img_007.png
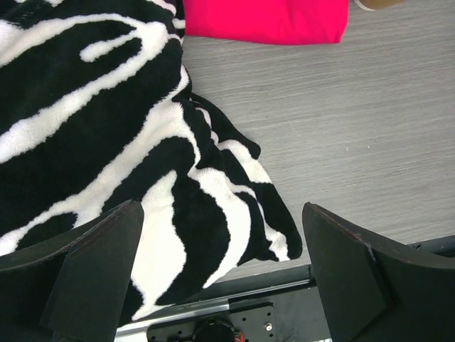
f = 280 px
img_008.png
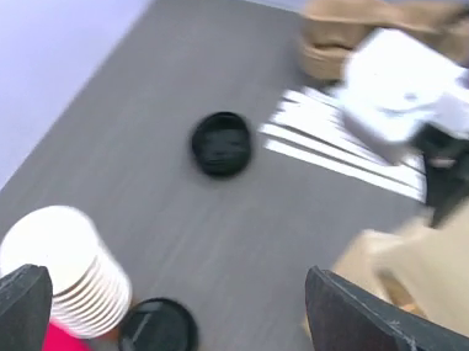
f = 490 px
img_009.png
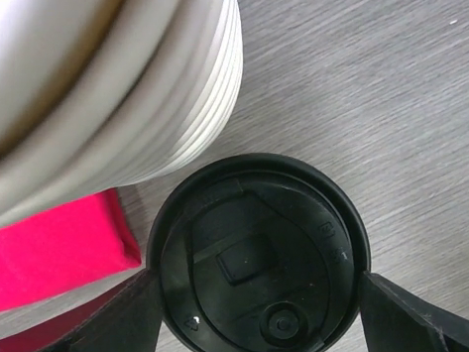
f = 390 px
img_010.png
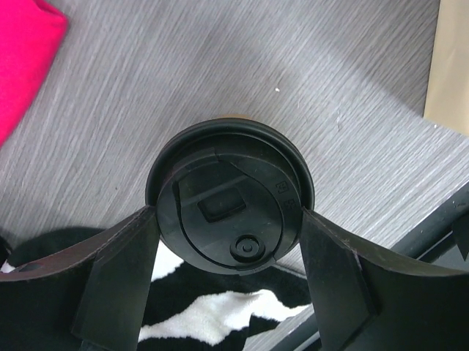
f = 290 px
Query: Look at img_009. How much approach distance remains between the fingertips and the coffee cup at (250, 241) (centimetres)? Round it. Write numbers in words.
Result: one centimetre
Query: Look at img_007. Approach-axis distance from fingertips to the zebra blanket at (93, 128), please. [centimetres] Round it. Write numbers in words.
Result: seven centimetres
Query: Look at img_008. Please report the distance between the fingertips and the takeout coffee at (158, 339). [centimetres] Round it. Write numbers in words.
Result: thirty-seven centimetres
